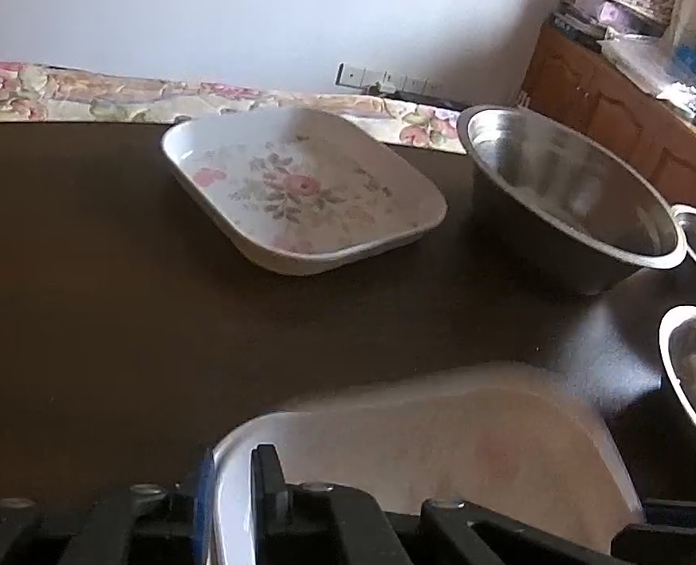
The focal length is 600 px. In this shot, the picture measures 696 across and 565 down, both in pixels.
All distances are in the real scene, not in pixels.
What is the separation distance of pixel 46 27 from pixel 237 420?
6.389 feet

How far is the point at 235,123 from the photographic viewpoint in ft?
1.213

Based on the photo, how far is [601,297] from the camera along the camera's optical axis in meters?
0.373

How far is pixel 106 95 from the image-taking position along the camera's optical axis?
1.139 meters

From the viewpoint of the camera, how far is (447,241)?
0.364m

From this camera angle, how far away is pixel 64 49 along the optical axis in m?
1.729

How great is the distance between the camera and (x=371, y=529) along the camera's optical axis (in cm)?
7.7

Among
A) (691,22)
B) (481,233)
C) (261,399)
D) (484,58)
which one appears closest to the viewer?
(261,399)

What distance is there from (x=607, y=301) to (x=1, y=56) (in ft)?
6.633

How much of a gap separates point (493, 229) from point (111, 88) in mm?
1067

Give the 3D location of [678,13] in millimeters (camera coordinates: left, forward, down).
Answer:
(-1187, 1671, -932)

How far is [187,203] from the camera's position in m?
0.321

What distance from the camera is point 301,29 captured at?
75.10 inches

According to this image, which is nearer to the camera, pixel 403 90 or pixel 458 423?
pixel 458 423

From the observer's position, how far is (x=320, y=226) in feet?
1.096

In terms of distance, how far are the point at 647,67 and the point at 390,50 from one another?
907 millimetres

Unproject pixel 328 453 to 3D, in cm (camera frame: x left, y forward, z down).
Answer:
(0.5, 16.6, 4.9)

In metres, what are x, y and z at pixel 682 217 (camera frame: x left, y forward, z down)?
(-0.278, 0.430, -0.057)

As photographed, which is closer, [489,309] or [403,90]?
[489,309]

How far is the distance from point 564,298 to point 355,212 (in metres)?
0.143

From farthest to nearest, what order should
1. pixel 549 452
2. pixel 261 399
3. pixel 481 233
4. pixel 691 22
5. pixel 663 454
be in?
pixel 691 22
pixel 481 233
pixel 663 454
pixel 261 399
pixel 549 452

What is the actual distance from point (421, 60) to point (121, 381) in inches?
81.17

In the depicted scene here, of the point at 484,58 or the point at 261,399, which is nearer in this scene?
the point at 261,399
